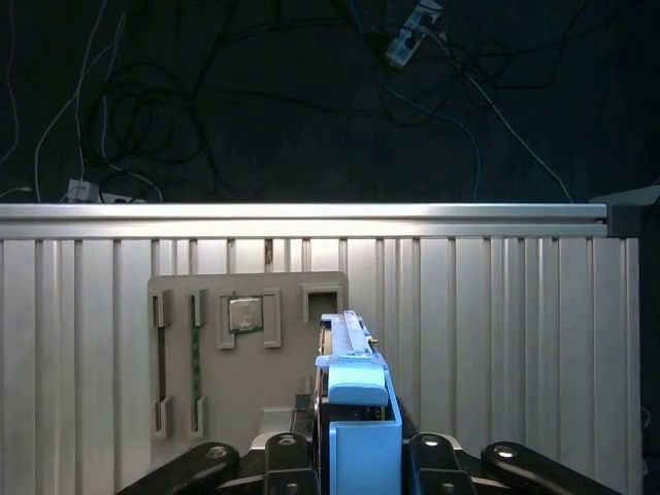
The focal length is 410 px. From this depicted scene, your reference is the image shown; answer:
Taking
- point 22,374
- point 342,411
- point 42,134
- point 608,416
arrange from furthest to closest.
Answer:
point 42,134, point 608,416, point 22,374, point 342,411

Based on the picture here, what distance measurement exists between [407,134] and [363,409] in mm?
1235

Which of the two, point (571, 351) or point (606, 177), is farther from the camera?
point (606, 177)

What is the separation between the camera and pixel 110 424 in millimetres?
425

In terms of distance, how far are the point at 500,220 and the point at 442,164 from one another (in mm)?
870

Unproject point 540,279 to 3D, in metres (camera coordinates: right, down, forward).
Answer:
(0.235, 0.030, 0.453)

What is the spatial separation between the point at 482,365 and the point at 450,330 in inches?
2.08

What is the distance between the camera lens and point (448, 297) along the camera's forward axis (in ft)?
1.47

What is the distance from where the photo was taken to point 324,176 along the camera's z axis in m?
1.25

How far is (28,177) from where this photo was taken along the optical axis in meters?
1.22

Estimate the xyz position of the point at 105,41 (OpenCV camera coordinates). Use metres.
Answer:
(-0.680, -0.641, 1.222)

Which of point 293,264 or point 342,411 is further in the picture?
point 293,264

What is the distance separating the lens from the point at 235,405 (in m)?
0.42

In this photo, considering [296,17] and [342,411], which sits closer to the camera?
[342,411]

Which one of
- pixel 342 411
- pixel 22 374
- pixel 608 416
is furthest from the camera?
pixel 608 416

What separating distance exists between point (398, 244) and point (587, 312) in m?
0.23

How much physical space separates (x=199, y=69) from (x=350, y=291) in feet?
3.52

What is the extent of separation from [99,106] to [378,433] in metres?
1.41

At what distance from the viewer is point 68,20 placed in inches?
48.07

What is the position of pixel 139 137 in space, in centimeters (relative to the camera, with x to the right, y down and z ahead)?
(-57.6, -34.9, 122.6)

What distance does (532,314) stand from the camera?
17.77 inches

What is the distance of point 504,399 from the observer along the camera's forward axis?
449 millimetres

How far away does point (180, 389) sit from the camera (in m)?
0.42
